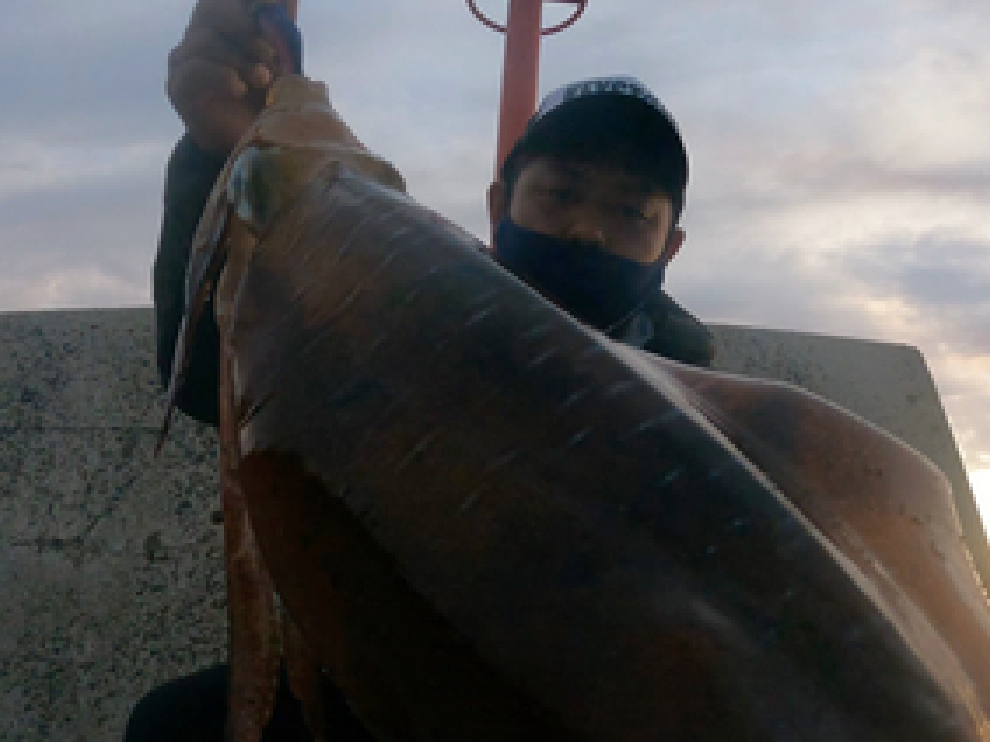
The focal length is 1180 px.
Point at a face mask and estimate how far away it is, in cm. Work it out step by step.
Position in the image: (578, 274)
Endpoints: (495, 246), (645, 299)
Apparent span = √((645 − 495)² + (299 − 246)²) = 159 px
Real span ≈ 16.1 cm
Distance = focal length × real span / apparent span = 1180 × 16.1 / 159 = 119.5 cm
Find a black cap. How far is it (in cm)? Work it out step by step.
Position in the image: (610, 131)
Endpoints: (533, 117), (687, 152)
Apparent span = √((687 − 533)² + (152 − 117)²) = 158 px
Real span ≈ 16.3 cm
Distance = focal length × real span / apparent span = 1180 × 16.3 / 158 = 121.7 cm
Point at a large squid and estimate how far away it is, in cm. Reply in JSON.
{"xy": [592, 575], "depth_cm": 57.8}
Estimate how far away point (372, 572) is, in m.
0.613
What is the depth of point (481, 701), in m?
0.583
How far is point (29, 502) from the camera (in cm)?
173.5
